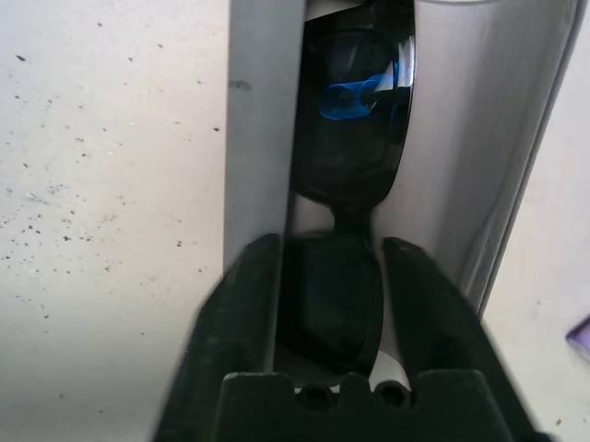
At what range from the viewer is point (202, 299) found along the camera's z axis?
0.158m

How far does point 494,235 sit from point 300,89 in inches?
2.90

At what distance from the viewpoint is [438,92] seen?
13.4 centimetres

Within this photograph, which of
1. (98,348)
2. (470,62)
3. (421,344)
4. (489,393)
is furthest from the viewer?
(98,348)

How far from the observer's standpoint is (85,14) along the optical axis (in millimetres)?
115

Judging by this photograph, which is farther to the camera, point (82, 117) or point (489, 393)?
point (82, 117)

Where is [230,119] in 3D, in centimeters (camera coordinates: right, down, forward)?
(-1.9, -3.1, 11.4)

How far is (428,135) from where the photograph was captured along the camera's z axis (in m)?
0.140

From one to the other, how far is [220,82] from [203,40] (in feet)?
0.046

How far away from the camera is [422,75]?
130mm

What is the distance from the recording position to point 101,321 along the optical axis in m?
0.157

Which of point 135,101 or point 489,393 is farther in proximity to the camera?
point 135,101

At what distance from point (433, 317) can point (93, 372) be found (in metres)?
0.157

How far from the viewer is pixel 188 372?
0.067 metres

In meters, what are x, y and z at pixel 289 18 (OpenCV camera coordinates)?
(0.000, -0.055, 0.101)

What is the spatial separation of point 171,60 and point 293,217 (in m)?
0.072

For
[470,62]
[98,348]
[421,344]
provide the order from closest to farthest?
[421,344] → [470,62] → [98,348]

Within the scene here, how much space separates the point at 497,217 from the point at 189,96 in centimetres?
10.8

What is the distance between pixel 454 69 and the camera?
0.132 meters

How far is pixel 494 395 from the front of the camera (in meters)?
0.064

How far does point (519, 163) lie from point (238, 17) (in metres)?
0.090

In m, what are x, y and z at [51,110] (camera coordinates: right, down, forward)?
(-0.082, -0.037, 0.124)

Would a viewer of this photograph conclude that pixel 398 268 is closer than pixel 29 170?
Yes
